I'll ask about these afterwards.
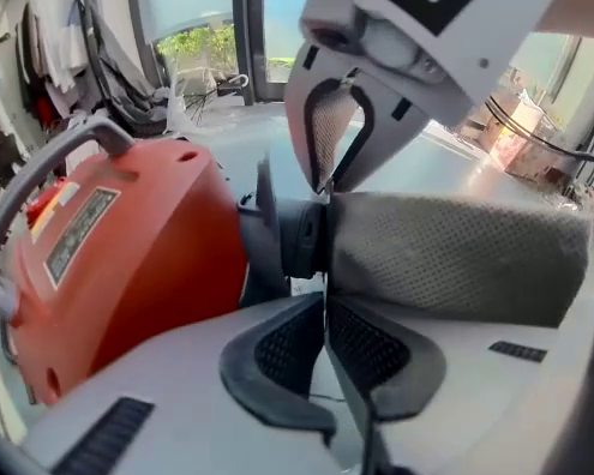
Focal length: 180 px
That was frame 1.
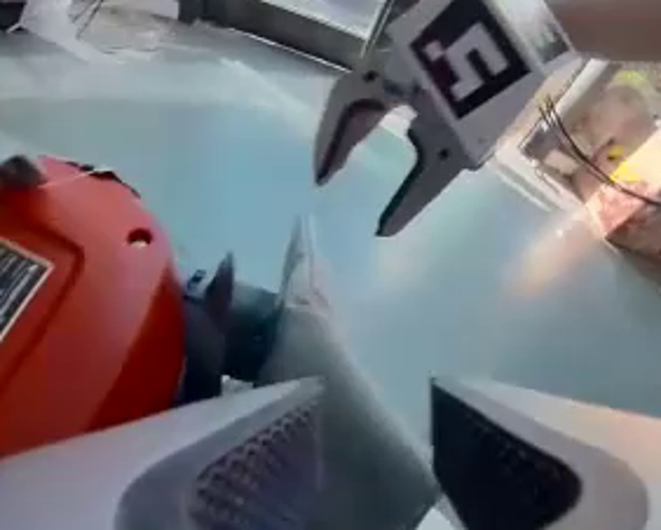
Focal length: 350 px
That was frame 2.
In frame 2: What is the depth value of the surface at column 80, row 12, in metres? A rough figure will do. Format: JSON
{"answer_m": 0.88}

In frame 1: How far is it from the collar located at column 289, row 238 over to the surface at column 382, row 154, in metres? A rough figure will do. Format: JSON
{"answer_m": 0.08}

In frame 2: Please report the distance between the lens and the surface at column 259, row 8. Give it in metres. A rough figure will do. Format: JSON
{"answer_m": 1.20}

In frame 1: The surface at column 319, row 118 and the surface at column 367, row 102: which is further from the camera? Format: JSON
{"answer": "surface at column 319, row 118"}

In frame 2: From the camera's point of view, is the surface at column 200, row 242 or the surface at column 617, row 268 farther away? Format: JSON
{"answer": "surface at column 617, row 268"}

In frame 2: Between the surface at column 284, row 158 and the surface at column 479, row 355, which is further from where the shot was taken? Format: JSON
{"answer": "surface at column 284, row 158"}

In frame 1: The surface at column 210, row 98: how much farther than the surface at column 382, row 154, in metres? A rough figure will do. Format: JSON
{"answer_m": 1.00}

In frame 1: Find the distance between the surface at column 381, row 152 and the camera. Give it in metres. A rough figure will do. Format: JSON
{"answer_m": 0.10}

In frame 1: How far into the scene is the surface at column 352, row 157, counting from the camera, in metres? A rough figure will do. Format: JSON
{"answer_m": 0.12}

